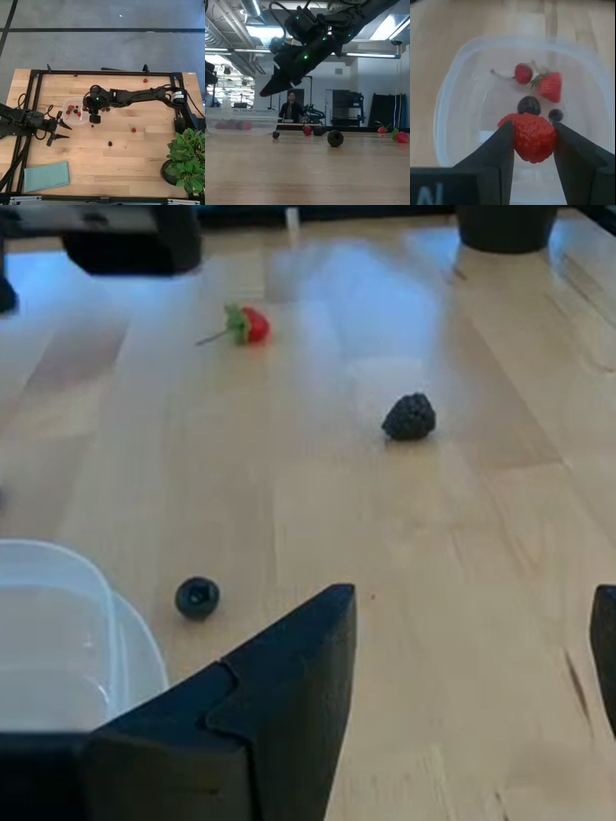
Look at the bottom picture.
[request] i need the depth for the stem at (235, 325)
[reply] 43.2 centimetres
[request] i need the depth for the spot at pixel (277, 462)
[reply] 32.4 centimetres
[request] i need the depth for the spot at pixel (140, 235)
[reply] 19.4 centimetres
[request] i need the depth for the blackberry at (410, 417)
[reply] 32.5 centimetres
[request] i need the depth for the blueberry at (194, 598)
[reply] 25.0 centimetres
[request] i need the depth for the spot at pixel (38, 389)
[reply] 40.3 centimetres
